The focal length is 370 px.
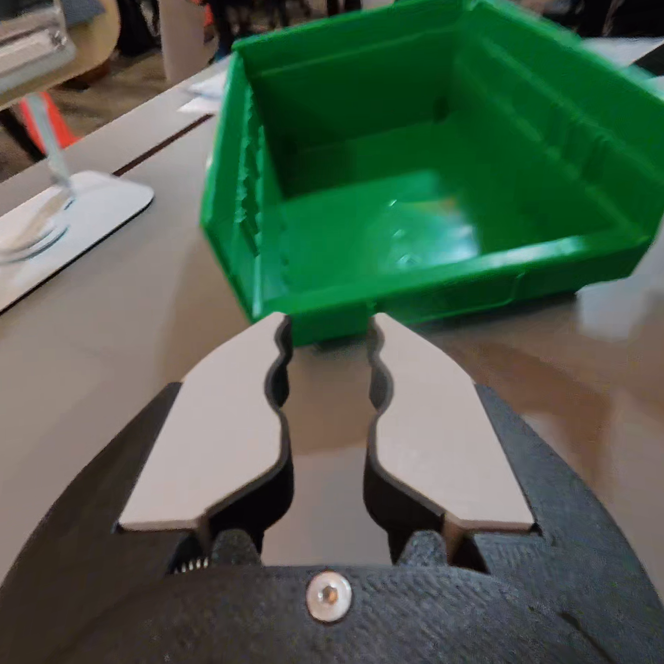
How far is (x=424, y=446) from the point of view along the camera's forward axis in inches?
2.96

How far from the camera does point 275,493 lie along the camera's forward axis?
71 mm

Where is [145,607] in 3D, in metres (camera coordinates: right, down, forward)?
(-0.024, 0.036, 0.048)

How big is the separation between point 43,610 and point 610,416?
220 millimetres

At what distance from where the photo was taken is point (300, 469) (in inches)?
7.56

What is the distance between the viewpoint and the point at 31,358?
0.283 meters

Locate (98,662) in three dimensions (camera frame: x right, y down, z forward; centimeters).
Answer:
(-2.8, 3.9, 4.3)

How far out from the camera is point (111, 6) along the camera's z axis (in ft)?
1.049

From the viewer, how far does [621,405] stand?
183 mm

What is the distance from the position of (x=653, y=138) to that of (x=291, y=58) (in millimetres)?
294

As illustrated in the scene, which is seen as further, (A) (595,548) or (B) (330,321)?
(B) (330,321)

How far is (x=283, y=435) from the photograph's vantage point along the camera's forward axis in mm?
78

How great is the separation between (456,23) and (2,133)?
4188 mm

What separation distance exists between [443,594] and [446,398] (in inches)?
1.76

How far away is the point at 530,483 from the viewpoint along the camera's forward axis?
0.067m

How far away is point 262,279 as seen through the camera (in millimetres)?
223

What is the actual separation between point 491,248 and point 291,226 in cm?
16.3

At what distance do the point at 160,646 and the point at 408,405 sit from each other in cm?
6.0

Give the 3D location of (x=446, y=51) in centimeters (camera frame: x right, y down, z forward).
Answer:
(10.5, -25.4, 34.8)
